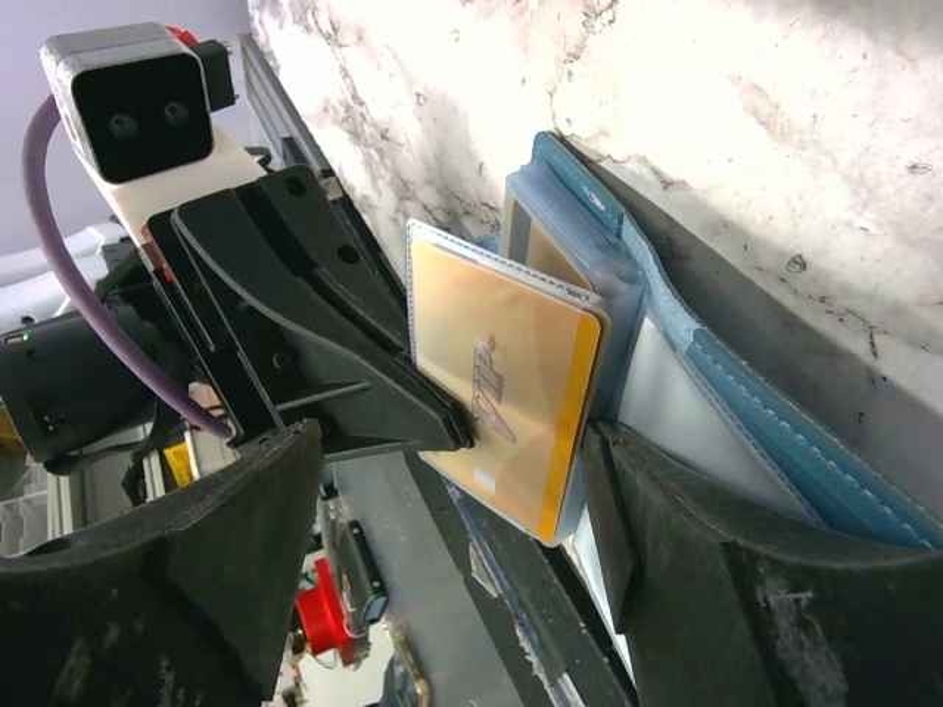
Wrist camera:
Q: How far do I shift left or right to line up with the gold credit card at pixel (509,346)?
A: 1.4 cm to the right, more or less.
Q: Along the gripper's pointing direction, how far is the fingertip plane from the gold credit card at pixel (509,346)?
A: Estimated 1.2 cm.
